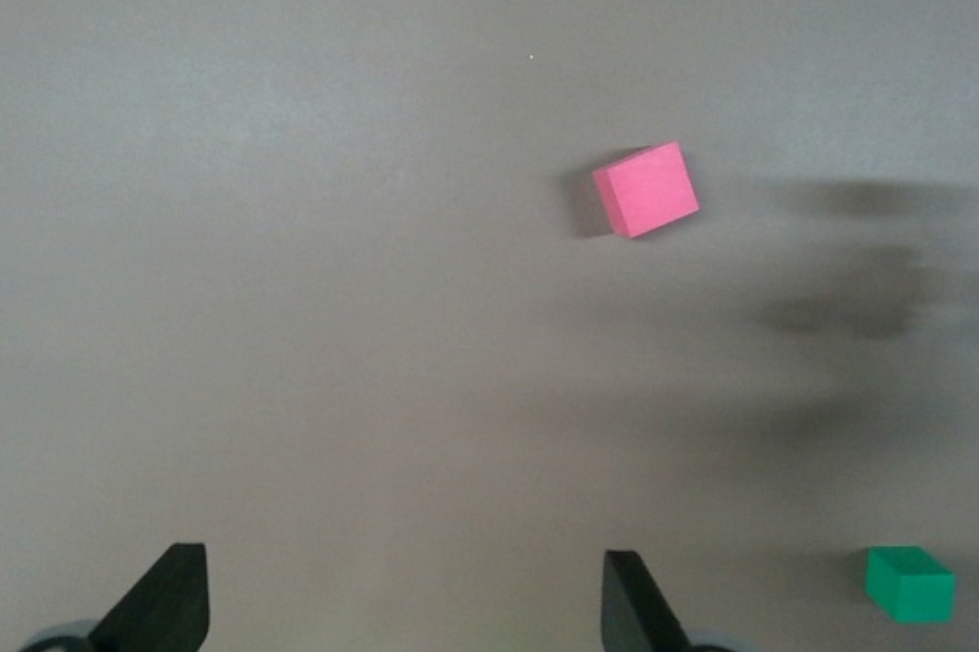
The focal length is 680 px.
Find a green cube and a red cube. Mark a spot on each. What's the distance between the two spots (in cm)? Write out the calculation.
Green cube: at (906, 585), depth ~ 61.5 cm
Red cube: at (644, 191), depth ~ 54.0 cm
Difference in the image plane ~ 43.7 cm
Depth difference = 61.5 - 54.0 = 7.5 cm
Straight-line distance = sqrt(difference in the image plane**2 + depth difference**2) = sqrt(43.7**2 + 7.5**2) = 44.3 cm
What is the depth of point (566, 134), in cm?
58.9
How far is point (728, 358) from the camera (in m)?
0.63
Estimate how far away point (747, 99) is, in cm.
57.9
